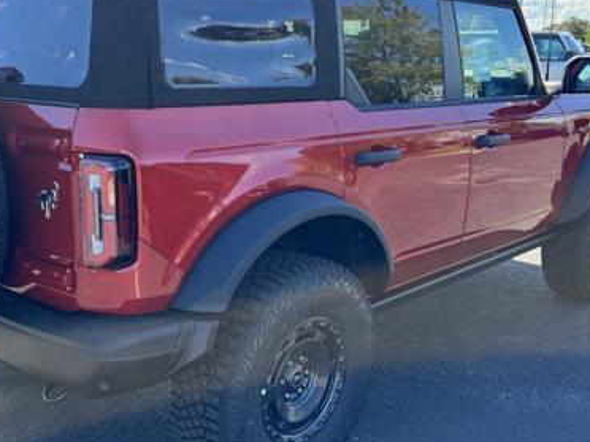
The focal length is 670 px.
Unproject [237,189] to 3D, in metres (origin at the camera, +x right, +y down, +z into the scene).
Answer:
(-0.20, -0.11, 2.28)

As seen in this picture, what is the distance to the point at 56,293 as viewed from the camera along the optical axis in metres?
2.19

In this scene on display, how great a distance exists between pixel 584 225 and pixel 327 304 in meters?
2.66

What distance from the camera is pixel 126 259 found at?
205cm

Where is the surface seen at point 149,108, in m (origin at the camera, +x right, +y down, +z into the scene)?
(-0.45, -0.35, 2.05)

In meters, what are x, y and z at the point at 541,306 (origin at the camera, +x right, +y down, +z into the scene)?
(1.67, 0.59, 4.73)

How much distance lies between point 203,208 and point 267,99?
1.70 ft

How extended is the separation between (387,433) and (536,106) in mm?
2051

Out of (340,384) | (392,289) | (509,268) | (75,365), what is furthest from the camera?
(509,268)

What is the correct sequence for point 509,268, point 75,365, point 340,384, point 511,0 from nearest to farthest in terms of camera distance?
point 75,365
point 340,384
point 511,0
point 509,268

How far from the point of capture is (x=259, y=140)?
92.2 inches

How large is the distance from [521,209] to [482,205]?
18.1 inches

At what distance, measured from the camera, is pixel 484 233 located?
374 cm

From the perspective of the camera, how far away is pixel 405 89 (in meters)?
3.13

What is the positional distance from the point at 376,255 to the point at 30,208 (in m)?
1.47

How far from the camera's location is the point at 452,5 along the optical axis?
3481 millimetres

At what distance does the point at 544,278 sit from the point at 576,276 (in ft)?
0.82

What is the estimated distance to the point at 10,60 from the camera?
2.42 meters

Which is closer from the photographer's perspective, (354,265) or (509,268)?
(354,265)

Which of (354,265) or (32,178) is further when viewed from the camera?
(354,265)

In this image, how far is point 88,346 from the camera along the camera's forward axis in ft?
6.53

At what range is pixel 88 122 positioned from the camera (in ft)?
6.54

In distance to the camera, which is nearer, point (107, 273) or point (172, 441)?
point (107, 273)
